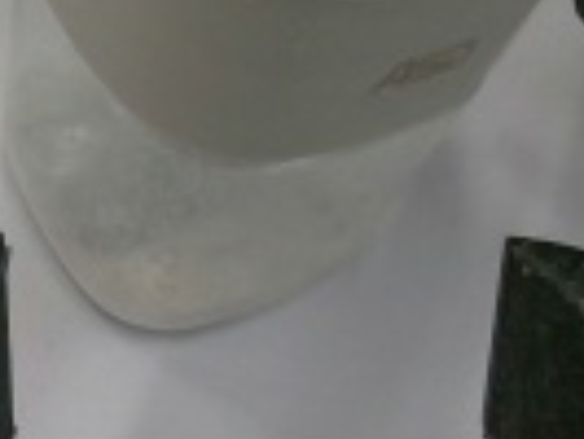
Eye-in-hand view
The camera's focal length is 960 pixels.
Q1. which one is more distant the point at column 142, row 401 or the point at column 164, row 41
A1. point at column 142, row 401

Q2. Quick one: depth of the point at column 428, row 199 in centimeters?
A2. 23.9

Q3. Please determine how far apart the point at column 212, row 212 and the container near column 305, row 6 are. (in centimeters)
A3. 6.9

Q4. Does the camera see the point at column 90, row 107 from a shorter distance than the container near column 305, row 6? Write 1 for yes and 0 for no.
A4. 0

Q5. How long would a straight line from the point at column 90, row 107 to the point at column 138, row 388 be in centimeters?
A5. 5.7

